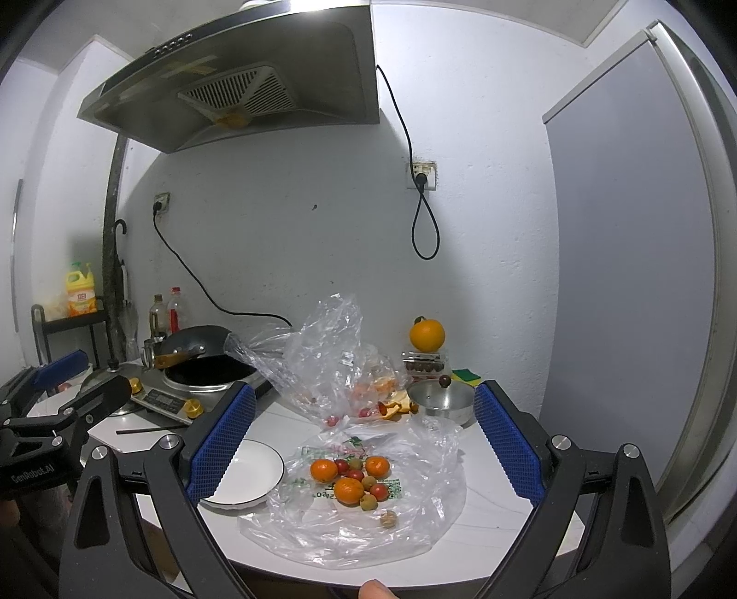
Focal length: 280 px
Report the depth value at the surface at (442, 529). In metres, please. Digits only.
0.289

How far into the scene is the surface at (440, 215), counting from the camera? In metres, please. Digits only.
0.828

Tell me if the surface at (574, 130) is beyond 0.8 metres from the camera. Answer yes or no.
no

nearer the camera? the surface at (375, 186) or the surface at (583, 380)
surface at (583, 380)

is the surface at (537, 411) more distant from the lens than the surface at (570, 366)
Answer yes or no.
yes

